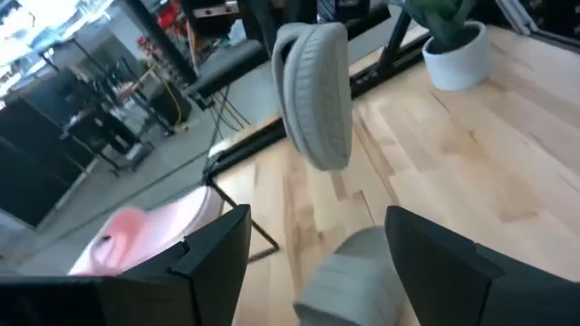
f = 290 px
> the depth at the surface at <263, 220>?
Approximately 24.6 inches
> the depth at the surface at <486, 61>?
Approximately 21.9 inches
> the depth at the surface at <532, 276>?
Approximately 2.3 inches
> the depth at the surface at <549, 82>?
Approximately 19.5 inches
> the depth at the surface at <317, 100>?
Approximately 7.3 inches
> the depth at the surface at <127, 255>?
Approximately 14.3 inches
